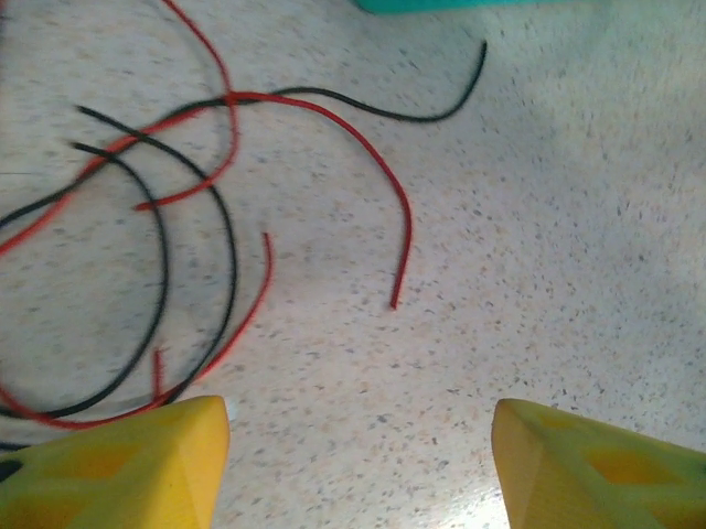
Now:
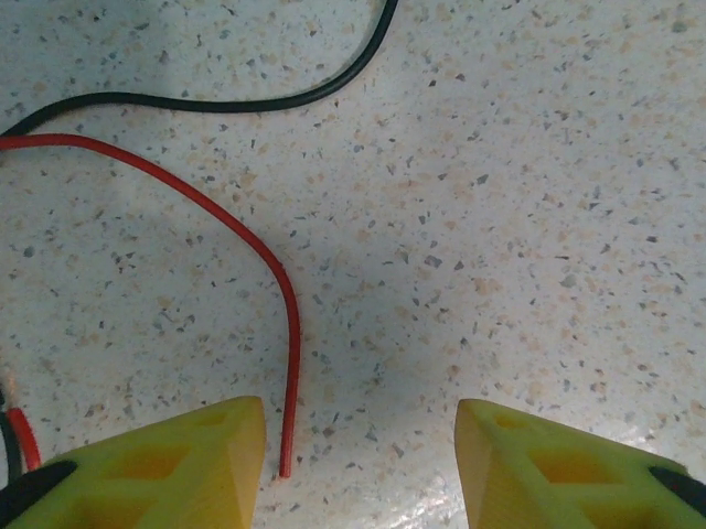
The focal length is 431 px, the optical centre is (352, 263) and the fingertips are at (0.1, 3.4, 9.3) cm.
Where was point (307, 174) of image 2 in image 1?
[420, 157]
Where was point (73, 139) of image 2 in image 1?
[304, 103]
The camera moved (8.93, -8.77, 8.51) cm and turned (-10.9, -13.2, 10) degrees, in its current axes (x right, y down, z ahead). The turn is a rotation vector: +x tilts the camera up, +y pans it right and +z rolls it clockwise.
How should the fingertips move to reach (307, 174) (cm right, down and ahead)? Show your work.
Same point in image 1: (420, 157)
Lens distortion: small
Without the rotation = (420, 157) rotated by (10.9, 13.2, -10) degrees = (506, 33)
Parallax in x = 506 - 307 = 199 px
Pixels from centre = 506 - 352 = 154 px
Depth = (focal length * move right - pixels from centre * move ahead) / parallax = (431 * 8.93 - 154 * 8.51) / 199 = (3848.83 - 1310.54) / 199 = 2538.29 / 199 = 12.8 cm
Right of the camera = (x - centre x) * depth / focal length = (307 - 352) * 12.8 / 431 = -1.3 cm
Down from the camera = (y - centre y) * depth / focal length = (174 - 263) * 12.8 / 431 = -2.6 cm
From the fingertips = (right, down, depth) - fingertips = (-1.3, -2.6, 12.8) - (0.1, 3.4, 9.3) = (-1.4, -6.0, 3.5) cm
Between the fingers? no
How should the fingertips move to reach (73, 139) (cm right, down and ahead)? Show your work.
Same point in image 1: (304, 103)
Lens distortion: small
Without the rotation = (304, 103) rotated by (10.9, 13.2, -10) degrees = (367, 6)
Parallax in x = 367 - 73 = 294 px
Pixels from centre = 367 - 352 = 15 px
Depth = (focal length * move right - pixels from centre * move ahead) / parallax = (431 * 8.93 - 15 * 8.51) / 294 = (3848.83 - 127.65) / 294 = 3721.18 / 294 = 12.7 cm
Right of the camera: about -8.4 cm
Down from the camera: about -3.7 cm
From the fingertips = (right, down, depth) - fingertips = (-8.4, -3.7, 12.7) - (0.1, 3.4, 9.3) = (-8.5, -7.1, 3.4) cm
Between the fingers? no
